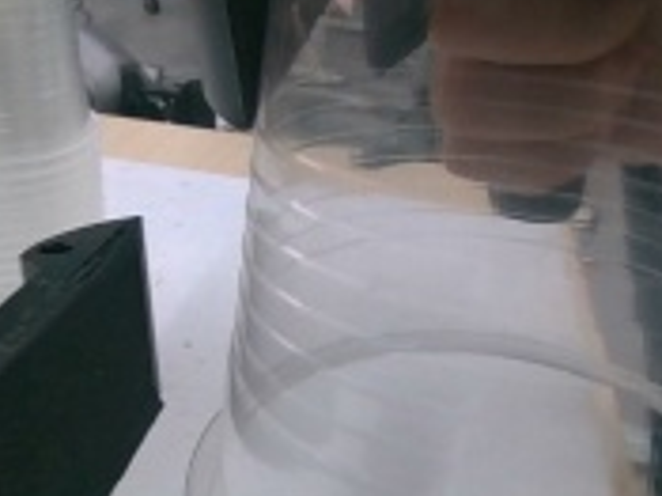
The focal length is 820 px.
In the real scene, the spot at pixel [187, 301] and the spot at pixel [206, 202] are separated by 10.6 centimetres, point to point.
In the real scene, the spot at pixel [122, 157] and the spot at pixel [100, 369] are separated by 46.1 centimetres, point to point.
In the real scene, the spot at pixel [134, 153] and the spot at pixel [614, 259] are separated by 49.4 centimetres, point to point.
